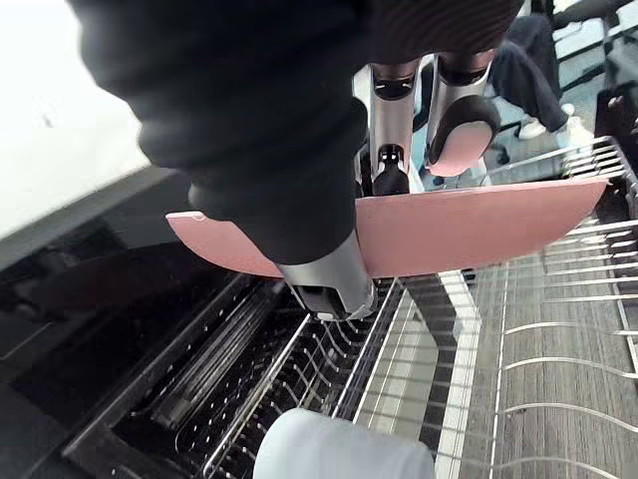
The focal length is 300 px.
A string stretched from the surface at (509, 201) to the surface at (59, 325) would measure two hundred sixty-one millimetres.
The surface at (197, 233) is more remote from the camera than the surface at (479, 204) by thirty-six millimetres.
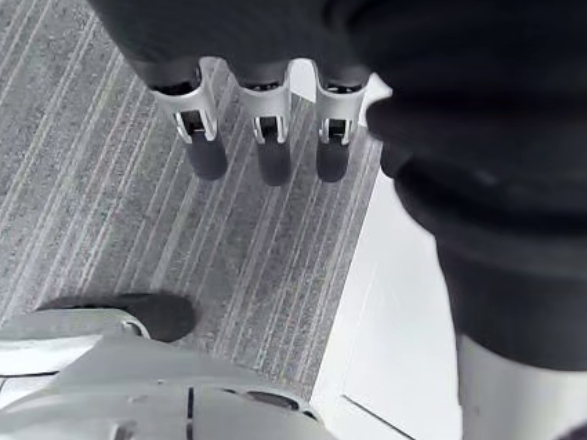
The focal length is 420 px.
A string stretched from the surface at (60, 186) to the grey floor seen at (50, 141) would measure fifty-five millimetres.
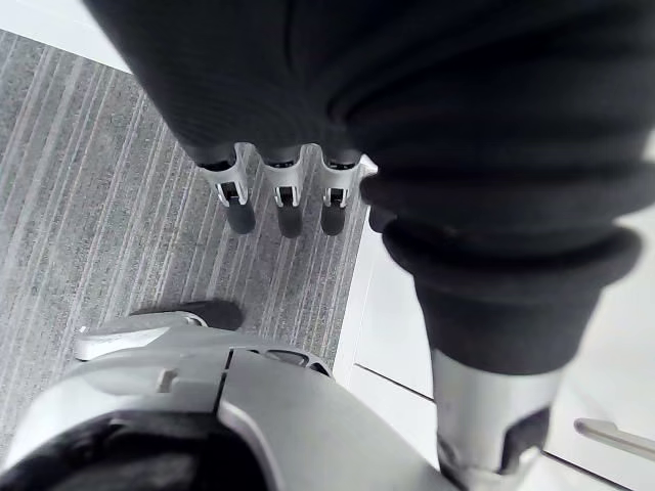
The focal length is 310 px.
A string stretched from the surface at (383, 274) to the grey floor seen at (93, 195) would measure four hundred eighty-two millimetres.
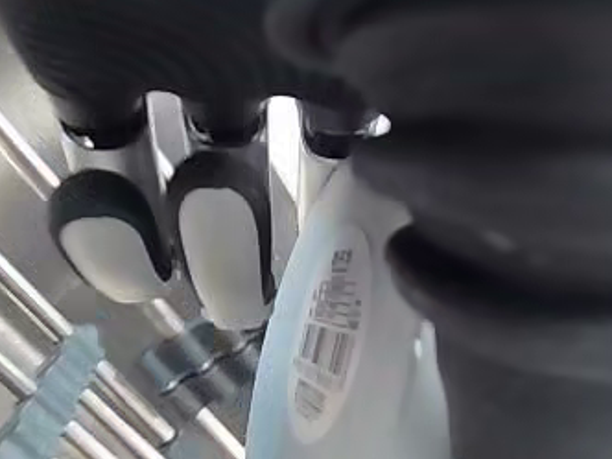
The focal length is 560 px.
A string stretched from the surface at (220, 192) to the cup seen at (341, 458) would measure fifty-eight millimetres.
